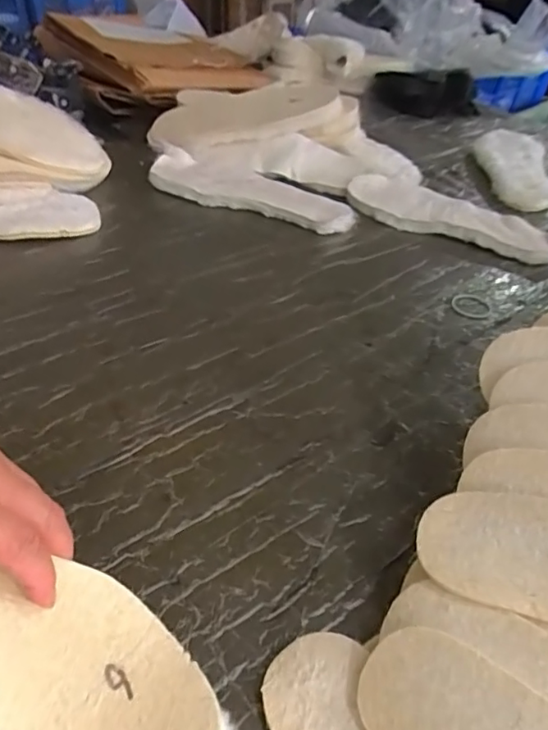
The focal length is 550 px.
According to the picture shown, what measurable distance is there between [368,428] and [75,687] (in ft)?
0.91

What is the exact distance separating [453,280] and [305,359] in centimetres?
23.5

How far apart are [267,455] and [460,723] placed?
0.21 metres

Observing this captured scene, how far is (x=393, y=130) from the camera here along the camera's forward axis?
100.8 cm

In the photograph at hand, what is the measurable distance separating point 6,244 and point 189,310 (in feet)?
0.77

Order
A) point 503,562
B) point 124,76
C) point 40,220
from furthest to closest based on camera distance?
point 124,76, point 40,220, point 503,562

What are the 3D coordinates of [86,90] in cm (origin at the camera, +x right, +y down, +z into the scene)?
(-29.4, -42.9, 88.7)

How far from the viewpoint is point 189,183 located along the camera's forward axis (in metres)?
0.74

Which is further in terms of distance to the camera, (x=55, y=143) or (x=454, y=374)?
(x=55, y=143)

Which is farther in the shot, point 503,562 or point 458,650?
point 503,562

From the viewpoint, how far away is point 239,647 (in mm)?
304

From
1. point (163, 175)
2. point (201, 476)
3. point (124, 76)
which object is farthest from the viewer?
point (124, 76)

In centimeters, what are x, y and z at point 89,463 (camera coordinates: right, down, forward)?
(-13.5, 7.2, 39.8)

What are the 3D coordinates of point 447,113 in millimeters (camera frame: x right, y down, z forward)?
(321, -465, 1061)

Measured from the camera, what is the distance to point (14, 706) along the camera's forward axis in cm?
24.3

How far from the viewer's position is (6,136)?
0.64 metres

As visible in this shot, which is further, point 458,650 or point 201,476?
point 201,476

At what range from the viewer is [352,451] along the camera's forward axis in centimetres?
42.6

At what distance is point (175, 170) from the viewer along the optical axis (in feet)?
2.51

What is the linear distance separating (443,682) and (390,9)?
1.42m

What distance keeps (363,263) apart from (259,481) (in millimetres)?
349

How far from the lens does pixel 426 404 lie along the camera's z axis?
48.0cm

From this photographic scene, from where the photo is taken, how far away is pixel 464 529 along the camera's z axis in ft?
1.03
